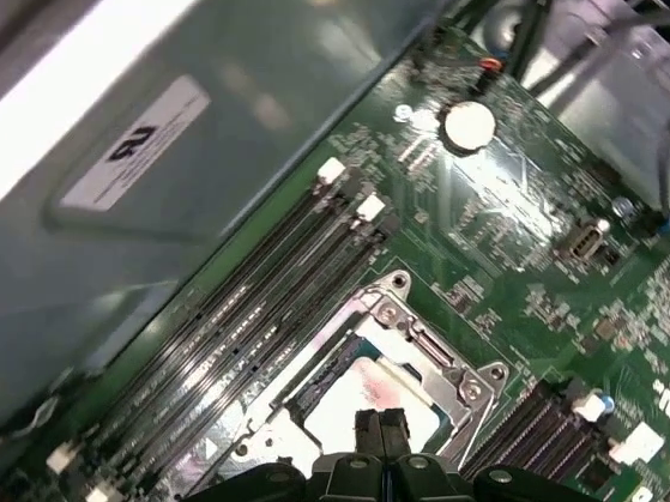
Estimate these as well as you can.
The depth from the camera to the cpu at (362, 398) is 7.5 inches.
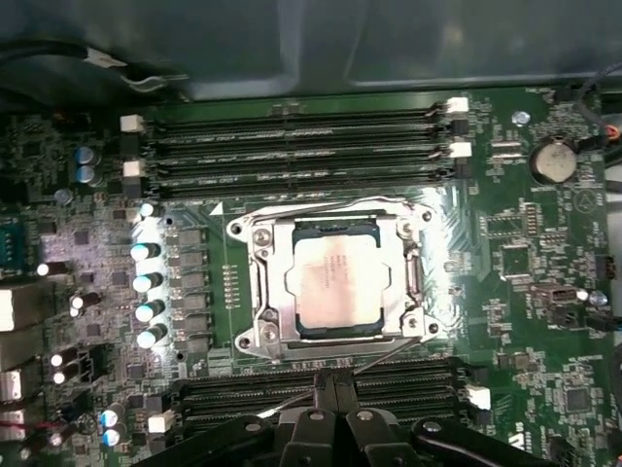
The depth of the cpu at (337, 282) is 7.3 inches.
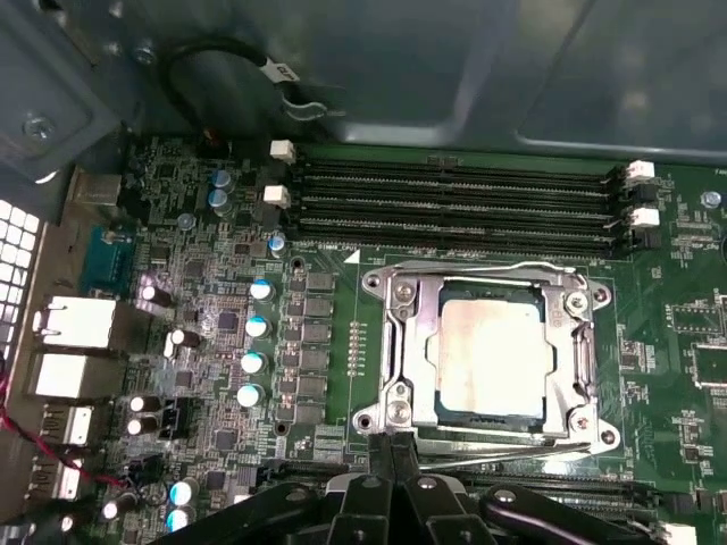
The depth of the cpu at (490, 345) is 6.9 inches.
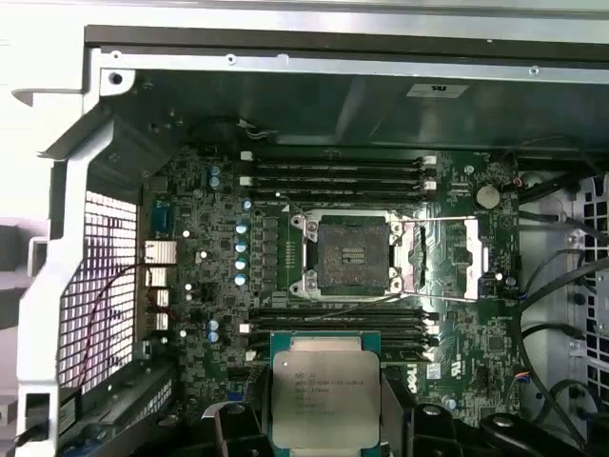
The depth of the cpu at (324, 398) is 5.9 inches.
